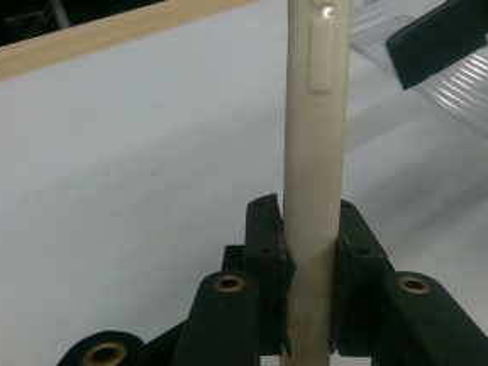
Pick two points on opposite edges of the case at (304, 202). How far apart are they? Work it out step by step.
Physical size ≈ 1.3 cm
Edges: (282, 202), (340, 204)
Size in pixels = √((340 − 282)² + (204 − 202)²) = 58 px
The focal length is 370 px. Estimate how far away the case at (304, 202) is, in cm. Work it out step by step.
Depth = focal length × physical size / size in pixels = 370 × 1.3 / 58 = 8.3 cm
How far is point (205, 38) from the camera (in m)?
0.350
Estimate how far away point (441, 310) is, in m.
0.065
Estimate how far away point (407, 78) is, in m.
0.168
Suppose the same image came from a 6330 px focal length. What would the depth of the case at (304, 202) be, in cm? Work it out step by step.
Depth = focal length × physical size / size in pixels = 6330 × 1.3 / 58 = 141.9 cm
